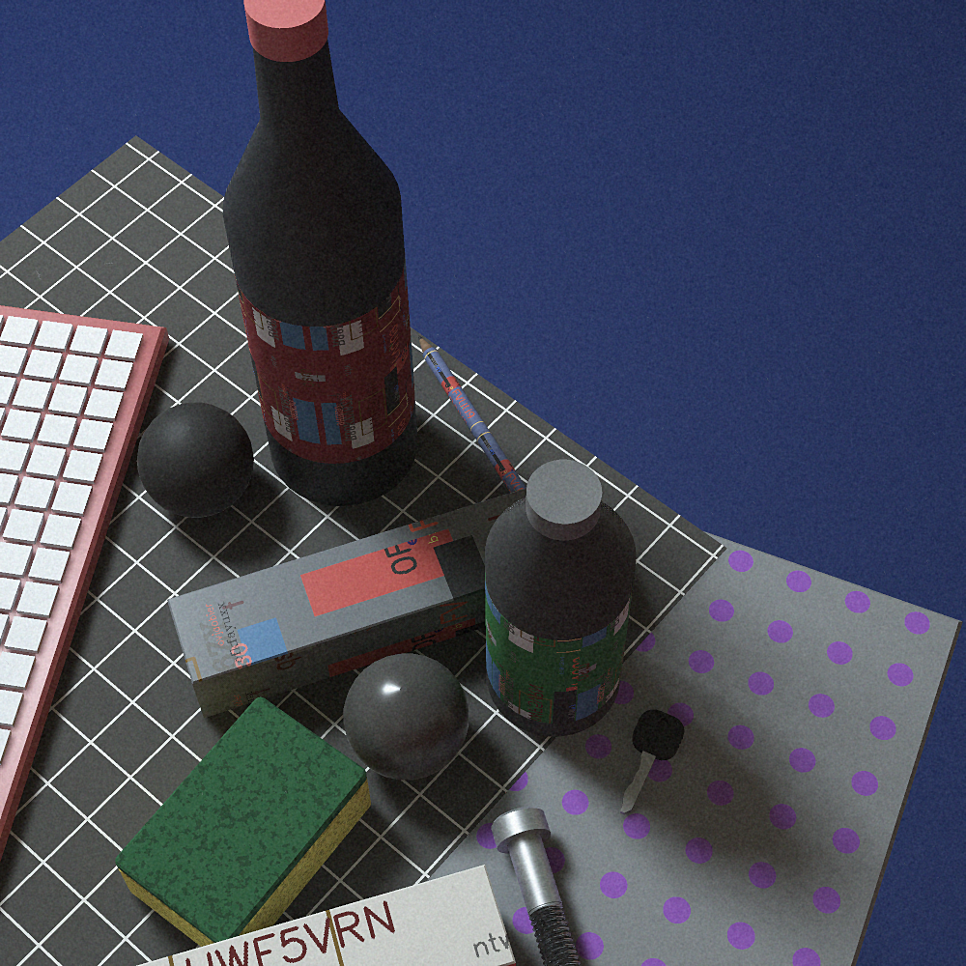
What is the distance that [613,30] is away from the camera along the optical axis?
2015mm

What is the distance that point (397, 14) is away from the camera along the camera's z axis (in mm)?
2031

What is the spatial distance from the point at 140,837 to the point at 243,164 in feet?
0.95

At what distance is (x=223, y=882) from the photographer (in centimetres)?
75.7

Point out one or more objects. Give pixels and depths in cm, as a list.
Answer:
- pen (471, 417): 91.6 cm
- box (337, 608): 82.4 cm

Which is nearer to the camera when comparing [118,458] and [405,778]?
[405,778]

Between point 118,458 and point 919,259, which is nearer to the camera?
point 118,458

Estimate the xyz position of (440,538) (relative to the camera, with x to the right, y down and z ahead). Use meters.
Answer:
(-0.020, 0.026, 0.844)

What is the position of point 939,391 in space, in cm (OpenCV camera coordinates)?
(44.7, -8.9, 175.1)

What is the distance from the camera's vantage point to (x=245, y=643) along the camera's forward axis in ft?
2.67

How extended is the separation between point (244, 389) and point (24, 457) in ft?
0.39

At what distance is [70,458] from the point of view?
894 millimetres

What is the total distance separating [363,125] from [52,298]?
102.0 cm

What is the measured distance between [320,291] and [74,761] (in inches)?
9.98

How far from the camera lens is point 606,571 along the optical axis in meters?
0.73

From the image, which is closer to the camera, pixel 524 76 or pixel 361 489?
pixel 361 489

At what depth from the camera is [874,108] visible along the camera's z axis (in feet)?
6.40

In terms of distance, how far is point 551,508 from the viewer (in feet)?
2.31
